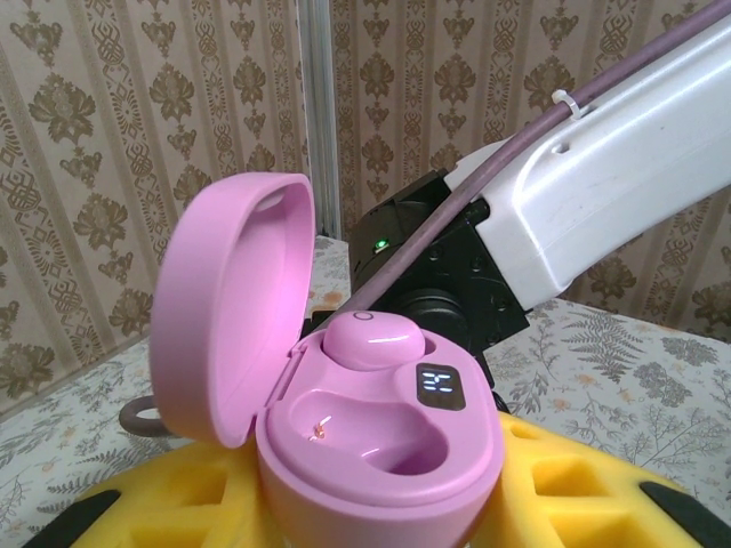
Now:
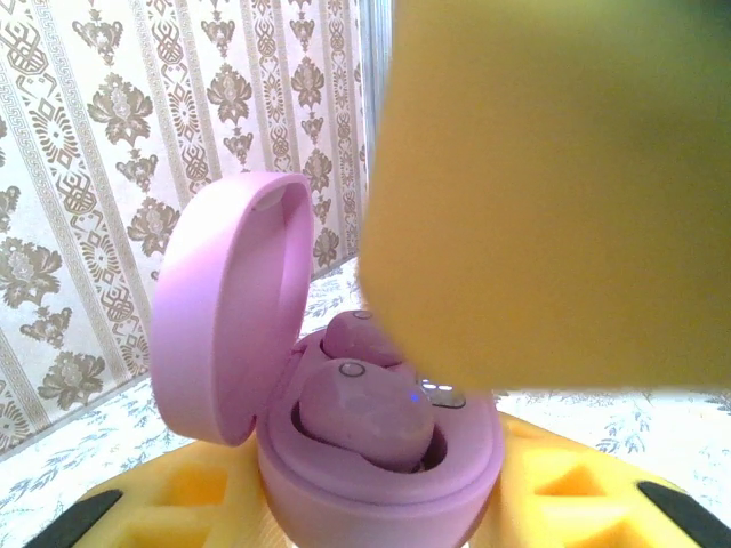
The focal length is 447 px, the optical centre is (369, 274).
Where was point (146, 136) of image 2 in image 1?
[90, 134]
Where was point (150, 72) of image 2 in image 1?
[91, 72]
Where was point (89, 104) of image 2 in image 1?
[30, 104]
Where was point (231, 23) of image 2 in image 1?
[171, 24]
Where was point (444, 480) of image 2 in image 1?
moved
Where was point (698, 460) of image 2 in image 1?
[580, 415]
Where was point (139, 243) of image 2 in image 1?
[86, 238]
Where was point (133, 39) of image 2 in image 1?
[72, 40]
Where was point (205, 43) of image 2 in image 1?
[146, 44]
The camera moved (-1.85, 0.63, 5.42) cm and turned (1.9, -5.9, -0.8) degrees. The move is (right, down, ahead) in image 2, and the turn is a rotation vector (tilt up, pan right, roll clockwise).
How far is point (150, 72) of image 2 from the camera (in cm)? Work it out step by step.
Match in image 1: (91, 72)
Lens distortion: small
Without the rotation = (91, 72) rotated by (-1.9, 5.9, 0.8) degrees = (157, 97)
Disparity in y = 97 − 72 = 25 px
Pixels from centre = 97 − 274 = -177 px
Depth = (focal length × move down − pixels from centre × move ahead) ÷ disparity = (447 × 0.63 − (-177) × 5.42) ÷ 25 = (281.61 − (-959.34)) ÷ 25 = 1240.95 ÷ 25 = 49.6 cm
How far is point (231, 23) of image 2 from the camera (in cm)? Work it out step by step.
Match in image 1: (171, 24)
Lens distortion: small
Without the rotation = (171, 24) rotated by (-1.9, 5.9, 0.8) degrees = (230, 50)
Disparity in y = 50 − 23 = 27 px
Pixels from centre = 50 − 274 = -224 px
Depth = (focal length × move down − pixels from centre × move ahead) ÷ disparity = (447 × 0.63 − (-224) × 5.42) ÷ 27 = (281.61 − (-1214.08)) ÷ 27 = 1495.69 ÷ 27 = 55.4 cm
